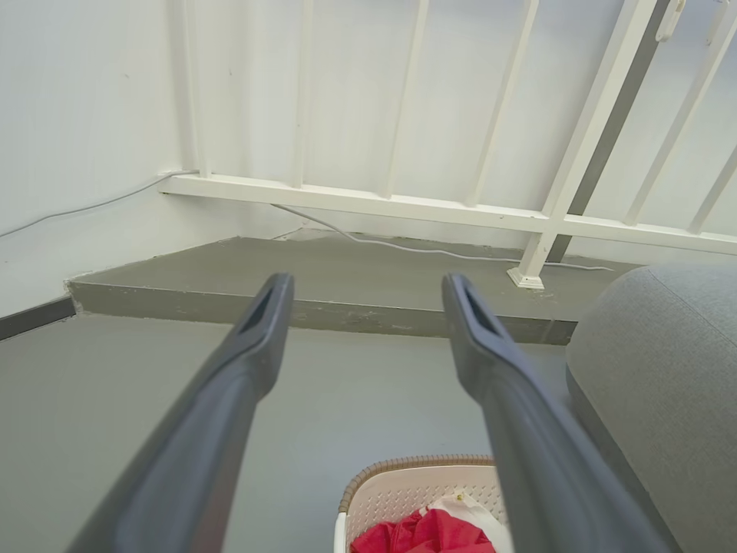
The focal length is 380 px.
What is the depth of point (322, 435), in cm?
59.2
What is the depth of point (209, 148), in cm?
79.5
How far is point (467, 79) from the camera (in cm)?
90.4
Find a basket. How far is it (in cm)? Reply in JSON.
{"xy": [401, 485], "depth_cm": 44.0}
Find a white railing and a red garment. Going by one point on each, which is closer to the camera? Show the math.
White railing: pixel (547, 223), depth ≈ 85.1 cm
Red garment: pixel (431, 532), depth ≈ 44.0 cm
Comparison: 44.0 < 85.1
Answer: red garment
